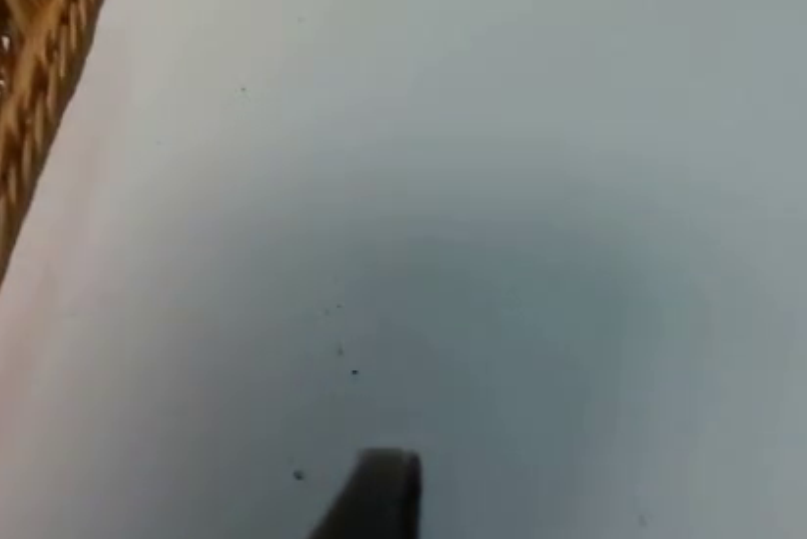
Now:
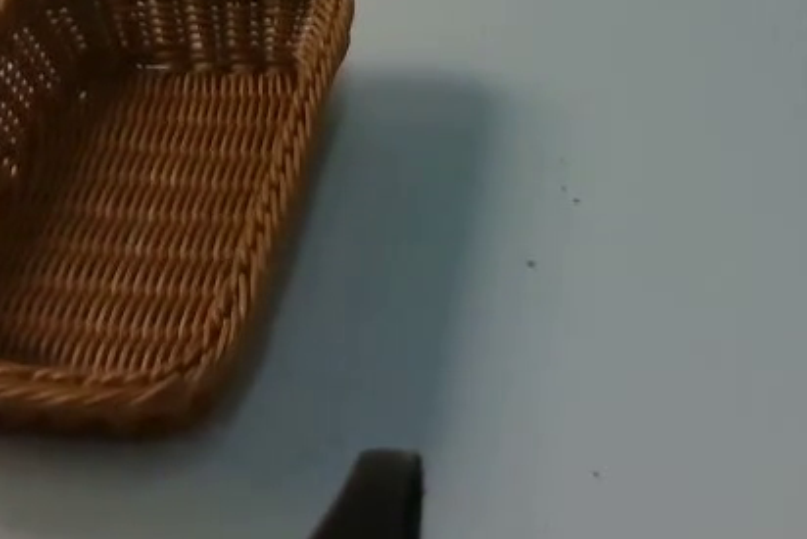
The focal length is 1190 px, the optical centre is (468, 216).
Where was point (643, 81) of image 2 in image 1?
[441, 169]
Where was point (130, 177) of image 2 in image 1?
out of view
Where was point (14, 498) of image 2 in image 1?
out of view
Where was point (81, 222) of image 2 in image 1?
out of view
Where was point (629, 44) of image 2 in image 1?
[426, 107]
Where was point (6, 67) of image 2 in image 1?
out of view
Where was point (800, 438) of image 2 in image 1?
out of view
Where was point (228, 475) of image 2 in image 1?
out of view
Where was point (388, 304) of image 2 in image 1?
[129, 535]
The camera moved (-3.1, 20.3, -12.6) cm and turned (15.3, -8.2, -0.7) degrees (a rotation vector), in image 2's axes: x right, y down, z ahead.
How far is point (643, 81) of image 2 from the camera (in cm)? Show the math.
Same point in image 1: (441, 169)
Lens distortion: small
Without the rotation = (441, 169) rotated by (-15.3, 8.2, 0.7) degrees = (613, 494)
Disparity in y = 494 - 81 = 413 px
Pixels from centre = 494 - 216 = 278 px
Depth = (focal length * move down - pixels from centre * move ahead) / disparity = (1190 * 20.3 - 278 * (-12.6)) / 413 = (24157 - (-3502.8)) / 413 = 27659.8 / 413 = 67.0 cm
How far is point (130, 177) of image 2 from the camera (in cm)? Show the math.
Same point in image 1: out of view, so can't triangulate
Depth by eye: about 61.9 cm
